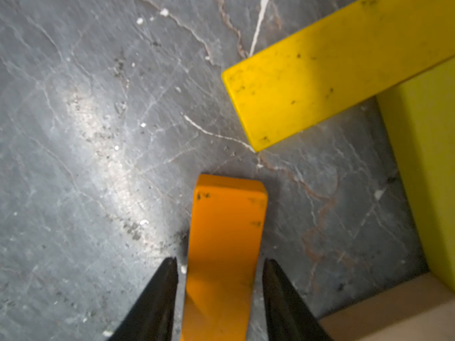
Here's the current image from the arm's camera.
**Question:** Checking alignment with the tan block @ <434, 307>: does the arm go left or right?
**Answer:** Right

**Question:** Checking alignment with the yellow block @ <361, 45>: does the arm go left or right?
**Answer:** Right

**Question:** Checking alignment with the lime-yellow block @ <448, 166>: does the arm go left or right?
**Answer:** Right

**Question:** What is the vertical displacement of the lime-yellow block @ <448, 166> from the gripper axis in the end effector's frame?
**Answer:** Up 43mm

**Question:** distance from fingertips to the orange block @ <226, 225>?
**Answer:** 25mm

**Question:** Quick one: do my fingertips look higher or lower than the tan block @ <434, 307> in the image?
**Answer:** Higher

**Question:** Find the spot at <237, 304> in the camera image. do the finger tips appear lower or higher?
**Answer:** Higher

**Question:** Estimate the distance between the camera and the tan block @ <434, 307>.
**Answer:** 93mm

